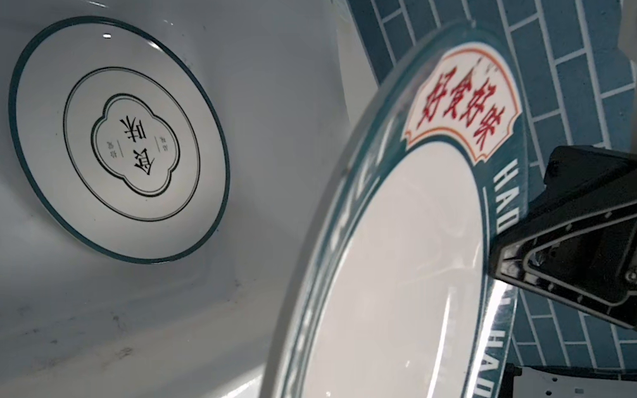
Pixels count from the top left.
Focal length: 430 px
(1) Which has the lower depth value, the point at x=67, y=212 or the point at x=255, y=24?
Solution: Should be the point at x=67, y=212.
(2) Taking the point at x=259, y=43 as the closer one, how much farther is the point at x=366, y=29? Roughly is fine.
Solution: Roughly 16 inches farther from the camera.
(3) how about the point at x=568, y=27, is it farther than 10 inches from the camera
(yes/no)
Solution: yes
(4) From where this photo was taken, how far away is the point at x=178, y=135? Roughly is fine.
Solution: The camera is 15 inches from the point at x=178, y=135.
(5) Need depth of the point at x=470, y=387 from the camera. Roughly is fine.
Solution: 7 inches, roughly.
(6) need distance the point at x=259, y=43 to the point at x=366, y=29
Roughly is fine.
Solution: Around 17 inches, point to point.
